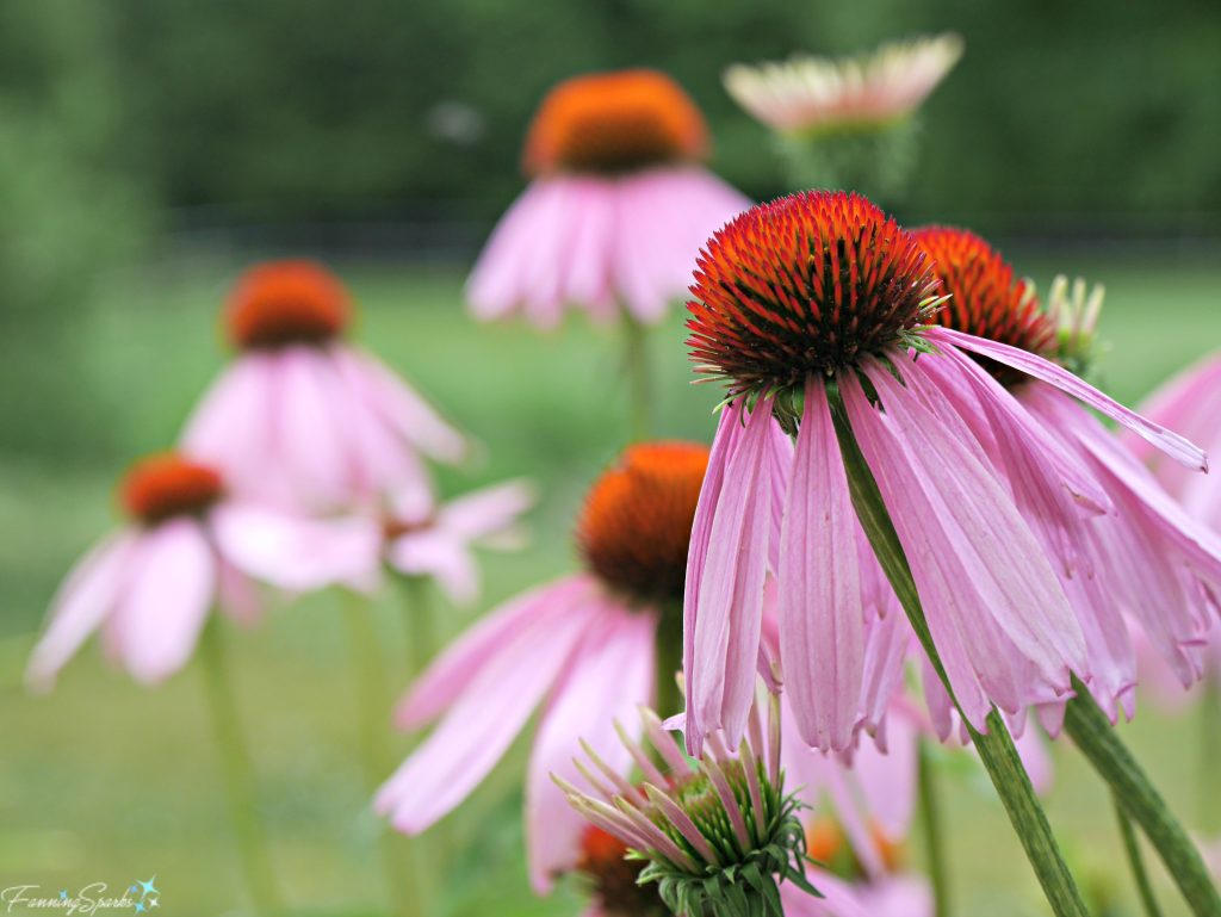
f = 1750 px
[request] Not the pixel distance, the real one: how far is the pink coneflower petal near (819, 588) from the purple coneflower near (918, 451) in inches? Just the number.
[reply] 0.8
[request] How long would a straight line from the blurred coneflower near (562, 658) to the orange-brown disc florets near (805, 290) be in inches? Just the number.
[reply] 4.5
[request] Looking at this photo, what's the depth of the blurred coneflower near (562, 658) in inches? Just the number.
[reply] 12.2
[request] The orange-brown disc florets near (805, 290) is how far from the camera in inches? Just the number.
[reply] 8.5
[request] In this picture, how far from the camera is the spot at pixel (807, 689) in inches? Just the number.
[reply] 7.7
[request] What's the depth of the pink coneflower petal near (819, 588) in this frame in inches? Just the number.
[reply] 7.8
